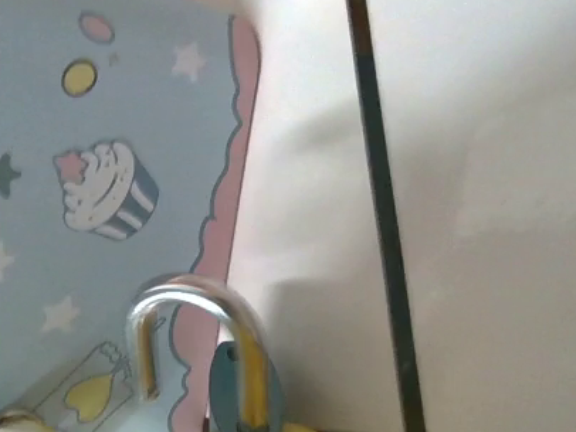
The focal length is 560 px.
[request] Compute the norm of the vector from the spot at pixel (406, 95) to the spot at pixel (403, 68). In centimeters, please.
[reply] 0.4 cm
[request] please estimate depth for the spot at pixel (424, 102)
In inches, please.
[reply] That's 3.3 in.
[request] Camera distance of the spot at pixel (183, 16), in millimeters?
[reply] Approximately 98 mm.
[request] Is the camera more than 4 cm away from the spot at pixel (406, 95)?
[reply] Yes
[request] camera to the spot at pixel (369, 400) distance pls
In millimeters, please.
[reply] It's 87 mm away.
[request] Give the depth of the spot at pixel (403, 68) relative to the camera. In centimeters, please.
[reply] Looks like 8.6 cm.
